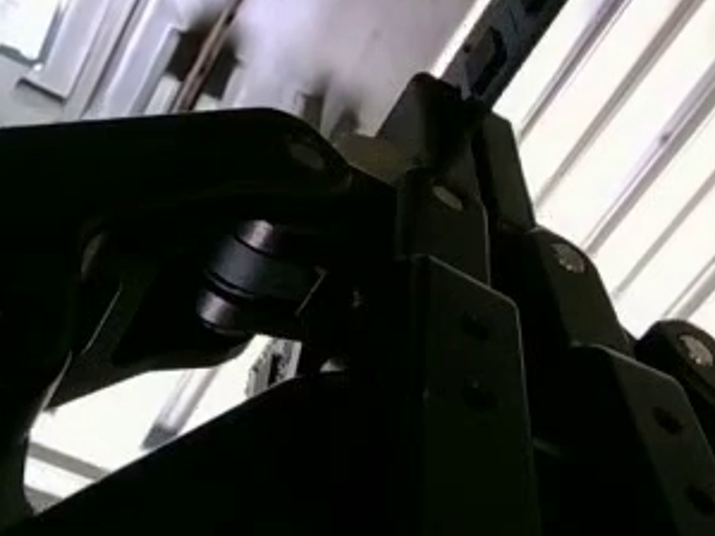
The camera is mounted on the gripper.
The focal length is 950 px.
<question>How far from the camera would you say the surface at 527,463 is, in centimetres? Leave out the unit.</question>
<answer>7.7</answer>
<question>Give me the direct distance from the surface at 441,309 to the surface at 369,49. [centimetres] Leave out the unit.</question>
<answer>15.9</answer>
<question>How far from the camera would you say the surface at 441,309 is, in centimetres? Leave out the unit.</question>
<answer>9.0</answer>
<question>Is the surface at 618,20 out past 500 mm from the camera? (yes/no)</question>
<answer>no</answer>
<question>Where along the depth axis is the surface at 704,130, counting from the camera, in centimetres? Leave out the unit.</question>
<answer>25.3</answer>
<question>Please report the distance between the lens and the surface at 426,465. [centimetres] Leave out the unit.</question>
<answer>7.2</answer>
